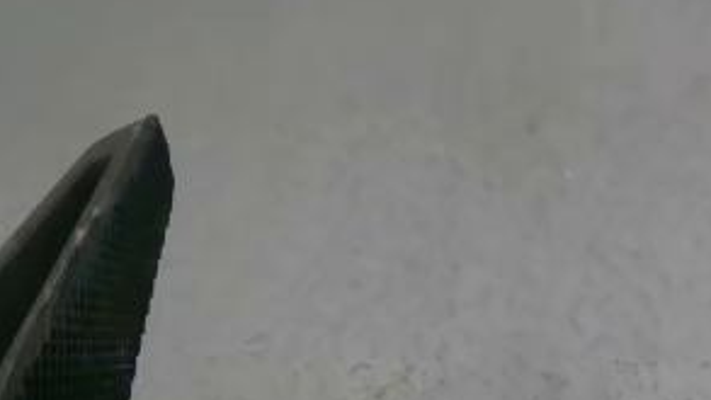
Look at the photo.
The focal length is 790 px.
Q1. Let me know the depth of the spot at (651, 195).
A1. 53.0 centimetres

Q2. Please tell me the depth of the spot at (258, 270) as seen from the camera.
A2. 55.1 centimetres

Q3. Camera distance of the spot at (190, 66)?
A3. 74.1 centimetres

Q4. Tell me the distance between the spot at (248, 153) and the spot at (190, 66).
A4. 15.1 centimetres

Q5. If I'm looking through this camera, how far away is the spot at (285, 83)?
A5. 69.3 centimetres

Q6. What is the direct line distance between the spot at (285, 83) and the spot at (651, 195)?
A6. 32.8 centimetres

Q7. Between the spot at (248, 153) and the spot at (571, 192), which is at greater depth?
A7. The spot at (248, 153)

